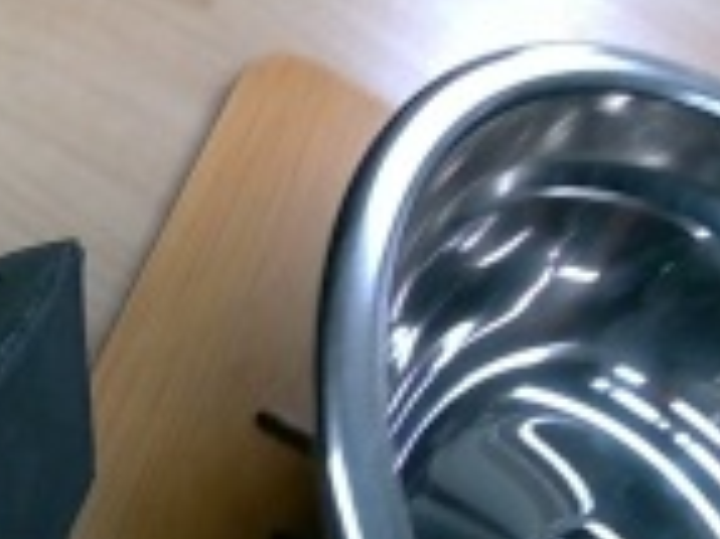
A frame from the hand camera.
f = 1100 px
Give me the range from the camera to the wooden board at (219,309). A rough figure will do. Write numbers in words.
=> Six inches
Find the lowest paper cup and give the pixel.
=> Not visible
So is the surface at (73,22) further from the camera than 20 inches, would you say? (yes/no)
=> No
What depth does the camera see the steel bowl at (586,410) at? A rough figure will do. Write numbers in words.
=> Seven inches
